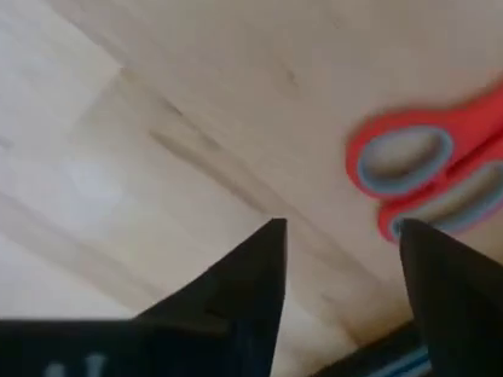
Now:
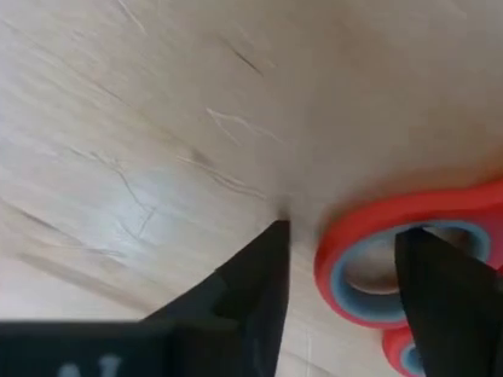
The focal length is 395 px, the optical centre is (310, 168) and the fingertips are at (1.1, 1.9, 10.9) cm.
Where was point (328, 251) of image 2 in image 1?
[354, 145]
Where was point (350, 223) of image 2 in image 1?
[370, 129]
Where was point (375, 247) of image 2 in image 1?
[387, 142]
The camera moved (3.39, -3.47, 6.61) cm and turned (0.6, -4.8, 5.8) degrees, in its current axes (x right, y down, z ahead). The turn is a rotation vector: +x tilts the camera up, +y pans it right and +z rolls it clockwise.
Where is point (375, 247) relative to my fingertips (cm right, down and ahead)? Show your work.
Same point in image 1: (387, 142)
Lens distortion: small
Without the rotation = (387, 142) rotated by (-0.6, 4.8, -5.8) degrees = (419, 136)
Disparity in y = 136 − 247 = -111 px
Pixels from centre = 136 − 168 = -32 px
Depth = (focal length × move down − pixels from centre × move ahead) / disparity = (395 × (-3.47) − (-32) × 6.61) / (-111) = (-1370.65 − (-211.52)) / (-111) = -1159.13 / (-111) = 10.4 cm
Right of the camera = (x − centre x) × depth / focal length = (375 − 310) × 10.4 / 395 = 1.7 cm
Down from the camera = (y − centre y) × depth / focal length = (247 − 168) × 10.4 / 395 = 2.1 cm
From the fingertips = (right, down, depth) − fingertips = (1.7, 2.1, 10.4) − (1.1, 1.9, 10.9) = (0.6, 0.2, -0.5) cm
Between the fingers? yes
